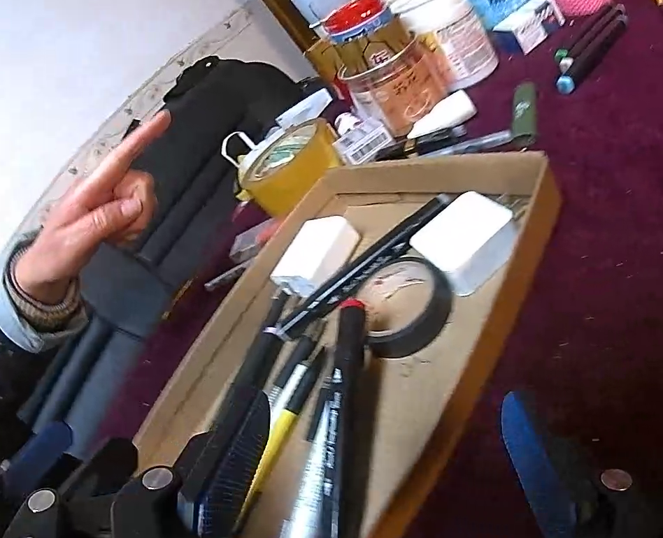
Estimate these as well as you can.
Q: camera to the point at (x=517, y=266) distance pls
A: Depth: 184 mm.
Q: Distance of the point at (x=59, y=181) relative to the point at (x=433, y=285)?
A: My estimate is 1429 mm.
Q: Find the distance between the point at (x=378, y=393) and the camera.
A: Somewhere near 219 mm.
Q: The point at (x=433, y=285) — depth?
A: It's roughly 221 mm from the lens.
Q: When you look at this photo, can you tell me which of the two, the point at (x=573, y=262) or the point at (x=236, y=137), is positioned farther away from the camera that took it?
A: The point at (x=236, y=137) is further away.
